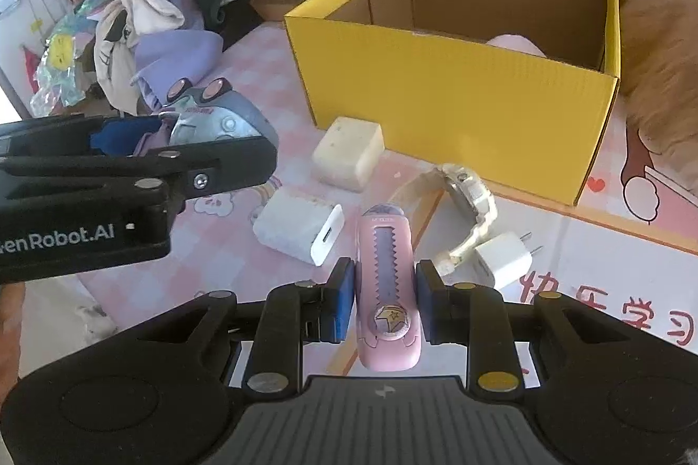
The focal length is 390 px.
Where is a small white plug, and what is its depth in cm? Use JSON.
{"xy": [503, 259], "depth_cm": 22.6}
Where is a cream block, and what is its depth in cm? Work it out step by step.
Pixel: (349, 154)
Endpoints: (330, 185), (365, 120)
Apparent size = √((365 − 330)² + (185 − 120)²) = 74 px
Physical size ≈ 5.9 cm
Distance from the camera = focal length × physical size / apparent size = 390 × 5.9 / 74 = 31.1 cm
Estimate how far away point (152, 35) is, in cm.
44.2
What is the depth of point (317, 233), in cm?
25.5
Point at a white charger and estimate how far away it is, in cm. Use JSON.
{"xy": [299, 228], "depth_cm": 25.8}
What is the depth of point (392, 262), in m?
0.135
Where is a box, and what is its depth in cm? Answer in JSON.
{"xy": [448, 99], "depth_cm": 25.7}
